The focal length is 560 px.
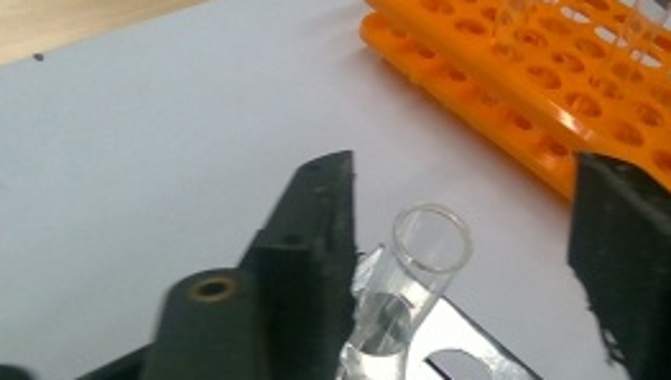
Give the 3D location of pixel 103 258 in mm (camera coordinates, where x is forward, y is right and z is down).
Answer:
(220, -86, 26)

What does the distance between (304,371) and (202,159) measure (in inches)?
7.41

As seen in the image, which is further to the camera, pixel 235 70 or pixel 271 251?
pixel 235 70

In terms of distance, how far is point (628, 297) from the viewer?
80 mm

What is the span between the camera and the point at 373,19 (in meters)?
0.306

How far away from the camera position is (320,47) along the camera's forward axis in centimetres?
32.2

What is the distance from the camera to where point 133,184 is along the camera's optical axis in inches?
9.63

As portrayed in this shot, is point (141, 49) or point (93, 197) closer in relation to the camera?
point (93, 197)

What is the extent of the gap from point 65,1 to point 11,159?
152mm

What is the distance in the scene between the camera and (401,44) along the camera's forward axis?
29.6cm

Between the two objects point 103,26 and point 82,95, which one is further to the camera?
point 103,26

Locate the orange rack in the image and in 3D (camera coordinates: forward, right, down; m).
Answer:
(656, 113), at (0.239, 0.149, -0.036)

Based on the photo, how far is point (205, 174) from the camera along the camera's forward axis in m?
0.252

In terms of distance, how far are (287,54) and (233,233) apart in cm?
12.4

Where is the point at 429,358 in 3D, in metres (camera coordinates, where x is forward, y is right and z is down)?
(0.126, 0.022, 0.039)

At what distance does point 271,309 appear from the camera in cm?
7.9

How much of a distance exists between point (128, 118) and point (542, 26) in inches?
8.28

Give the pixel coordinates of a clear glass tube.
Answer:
(409, 286)

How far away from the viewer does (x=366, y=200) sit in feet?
0.825
